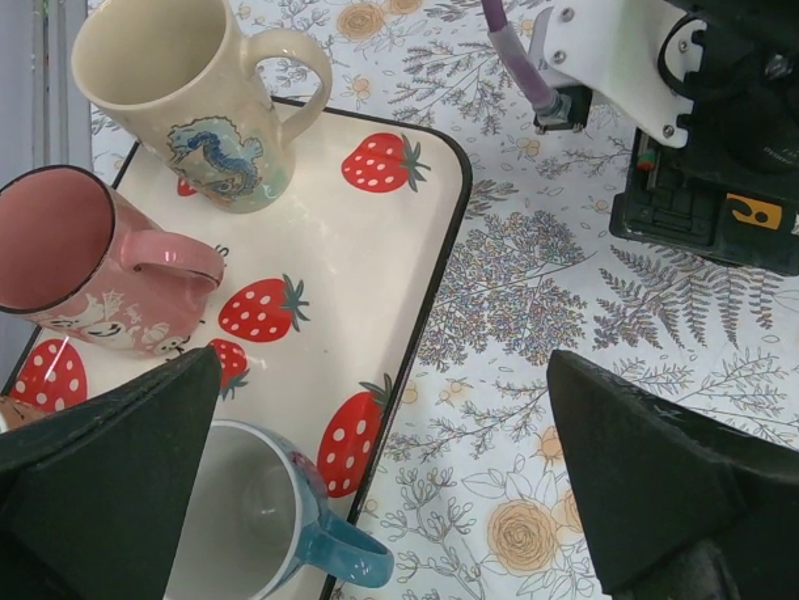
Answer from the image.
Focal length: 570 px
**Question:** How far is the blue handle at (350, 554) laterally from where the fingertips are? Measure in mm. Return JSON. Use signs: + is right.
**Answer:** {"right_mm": -15}

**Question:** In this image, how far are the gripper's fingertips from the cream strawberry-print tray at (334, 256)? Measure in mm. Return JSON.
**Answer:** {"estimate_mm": 253}

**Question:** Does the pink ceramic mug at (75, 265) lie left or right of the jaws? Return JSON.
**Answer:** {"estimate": "left"}

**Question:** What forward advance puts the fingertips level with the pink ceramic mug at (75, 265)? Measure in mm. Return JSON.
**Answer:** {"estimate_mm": 158}

